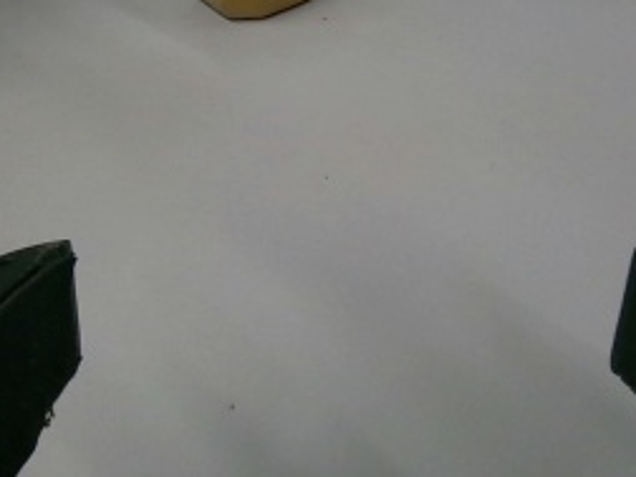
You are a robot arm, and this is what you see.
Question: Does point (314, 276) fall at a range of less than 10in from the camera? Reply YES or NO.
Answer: YES

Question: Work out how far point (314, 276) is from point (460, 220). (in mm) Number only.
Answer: 57

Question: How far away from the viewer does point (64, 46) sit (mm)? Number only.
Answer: 300

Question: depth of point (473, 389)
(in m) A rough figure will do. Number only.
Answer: 0.16

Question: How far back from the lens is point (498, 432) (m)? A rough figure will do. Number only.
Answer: 0.15

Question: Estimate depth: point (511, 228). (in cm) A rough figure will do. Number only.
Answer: 19

